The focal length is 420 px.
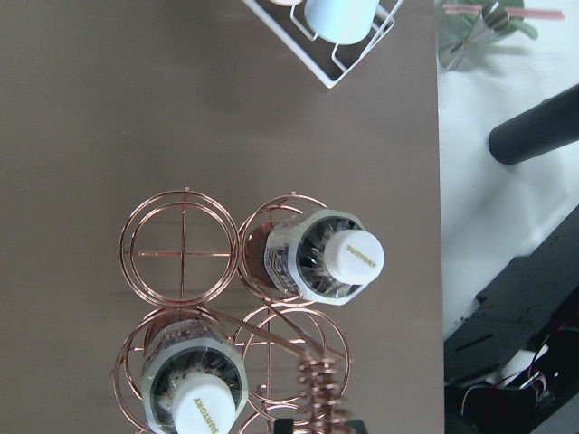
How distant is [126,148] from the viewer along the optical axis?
1.516ft

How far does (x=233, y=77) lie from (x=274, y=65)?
0.174 feet

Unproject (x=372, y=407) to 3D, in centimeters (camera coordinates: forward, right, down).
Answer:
(48.3, 9.5, 21.6)

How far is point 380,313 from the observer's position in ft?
1.653

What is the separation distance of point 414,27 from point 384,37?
53mm

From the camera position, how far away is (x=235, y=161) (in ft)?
1.605

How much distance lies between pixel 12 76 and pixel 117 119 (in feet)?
0.375

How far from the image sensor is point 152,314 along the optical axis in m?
0.425

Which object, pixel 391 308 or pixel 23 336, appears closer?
pixel 23 336

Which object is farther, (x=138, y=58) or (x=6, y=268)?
(x=138, y=58)

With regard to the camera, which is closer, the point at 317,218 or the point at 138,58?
the point at 317,218

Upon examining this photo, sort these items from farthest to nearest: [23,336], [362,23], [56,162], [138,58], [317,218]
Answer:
[138,58], [56,162], [23,336], [362,23], [317,218]

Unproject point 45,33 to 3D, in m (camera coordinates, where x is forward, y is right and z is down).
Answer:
(0.460, -0.268, -0.204)

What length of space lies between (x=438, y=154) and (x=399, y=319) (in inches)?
8.79

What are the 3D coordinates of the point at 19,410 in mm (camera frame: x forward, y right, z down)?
(399, -258, 182)

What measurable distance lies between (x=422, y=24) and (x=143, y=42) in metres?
0.373

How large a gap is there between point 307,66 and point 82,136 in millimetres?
274

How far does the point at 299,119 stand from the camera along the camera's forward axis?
51.5 cm

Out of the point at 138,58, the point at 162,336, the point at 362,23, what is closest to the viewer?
the point at 162,336

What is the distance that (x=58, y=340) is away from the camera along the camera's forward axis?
1.368ft

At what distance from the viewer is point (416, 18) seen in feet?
1.911

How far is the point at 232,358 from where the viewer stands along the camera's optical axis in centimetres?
30.0

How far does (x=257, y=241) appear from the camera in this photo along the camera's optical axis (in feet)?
1.362
